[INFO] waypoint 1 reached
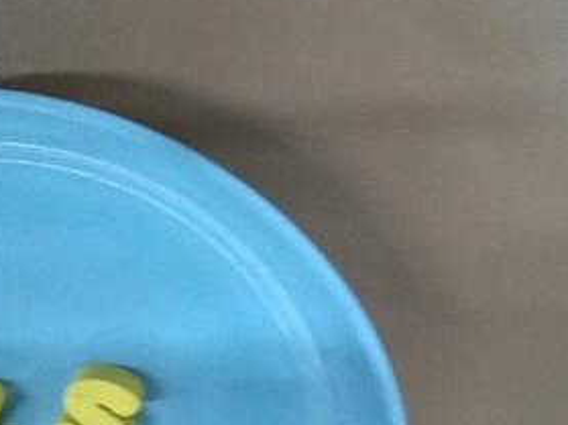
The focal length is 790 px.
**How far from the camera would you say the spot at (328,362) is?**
7.4 inches

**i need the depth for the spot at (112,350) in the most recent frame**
7.6 inches

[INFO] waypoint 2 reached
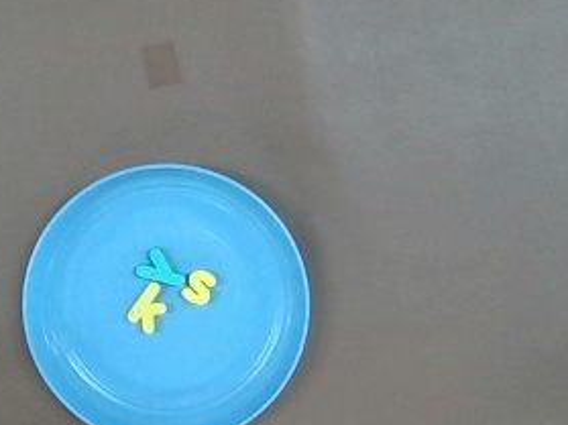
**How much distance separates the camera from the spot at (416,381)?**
22.8 inches

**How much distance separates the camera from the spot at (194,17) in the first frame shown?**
6.8 inches

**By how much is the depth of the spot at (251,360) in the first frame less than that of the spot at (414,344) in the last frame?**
15.2 inches

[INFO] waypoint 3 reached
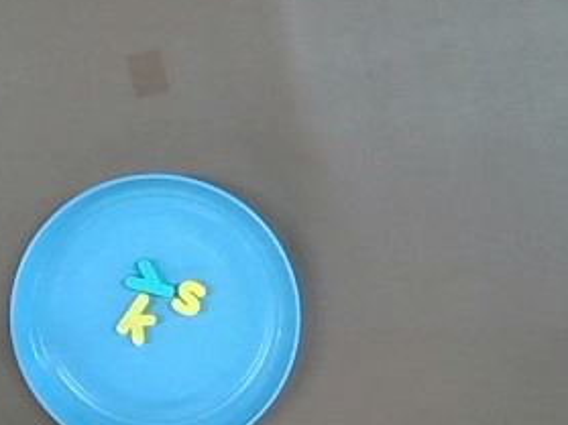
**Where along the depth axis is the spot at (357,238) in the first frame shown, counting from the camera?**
7.5 inches

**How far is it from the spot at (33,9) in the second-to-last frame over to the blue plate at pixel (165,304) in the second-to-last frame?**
8.9 inches

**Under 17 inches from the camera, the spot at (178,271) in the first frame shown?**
Yes

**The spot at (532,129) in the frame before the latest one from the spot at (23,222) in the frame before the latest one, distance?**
14.4 inches

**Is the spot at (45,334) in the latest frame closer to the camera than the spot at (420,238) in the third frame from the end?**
No

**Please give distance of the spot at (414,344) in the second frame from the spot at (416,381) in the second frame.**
1.1 inches

